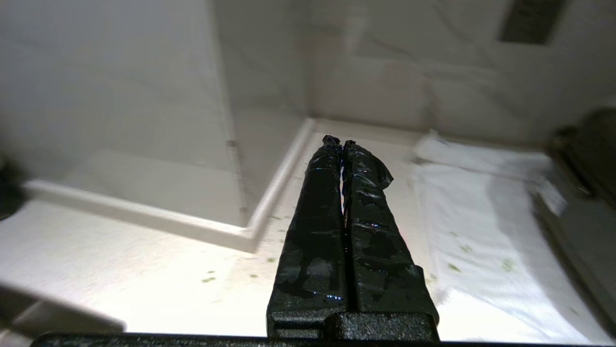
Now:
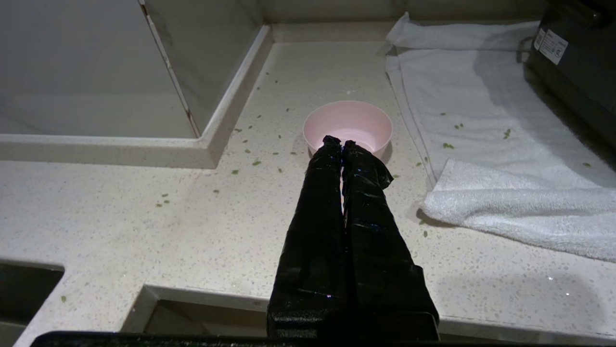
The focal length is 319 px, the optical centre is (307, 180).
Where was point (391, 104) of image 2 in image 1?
[410, 215]
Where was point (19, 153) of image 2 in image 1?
[99, 209]
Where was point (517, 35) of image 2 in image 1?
[526, 165]
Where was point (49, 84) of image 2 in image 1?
[142, 171]
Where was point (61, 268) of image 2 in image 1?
[122, 324]
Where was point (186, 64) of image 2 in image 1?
[250, 174]
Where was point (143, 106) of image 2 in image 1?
[209, 199]
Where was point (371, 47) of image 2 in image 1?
[399, 153]
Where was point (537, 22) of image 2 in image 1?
[545, 157]
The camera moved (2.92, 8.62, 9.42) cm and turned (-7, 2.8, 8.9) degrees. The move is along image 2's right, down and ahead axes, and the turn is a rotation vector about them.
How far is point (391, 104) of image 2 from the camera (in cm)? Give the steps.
Same point in image 1: (410, 215)
Lens distortion: small
With the camera's turn undone = (410, 215) rotated by (7, -2.8, -8.9) degrees = (394, 161)
Parallax in y = 161 - 104 = 57 px
Pixels from centre = 161 - 180 = -19 px
Depth = (focal length * move down - pixels from centre * move ahead) / parallax = (319 * 8.62 - (-19) * 9.42) / 57 = (2749.78 - (-178.98)) / 57 = 2928.76 / 57 = 51.4 cm
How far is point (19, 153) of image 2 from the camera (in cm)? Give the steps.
Same point in image 1: (99, 209)
Lens distortion: small
With the camera's turn undone = (99, 209) rotated by (7, -2.8, -8.9) degrees = (83, 204)
Parallax in x = 83 - 19 = 64 px
Pixels from centre = 83 - 307 = -224 px
Depth = (focal length * move right - pixels from centre * move ahead) / parallax = (319 * 2.92 - (-224) * 9.42) / 64 = (931.48 - (-2110.08)) / 64 = 3041.56 / 64 = 47.5 cm
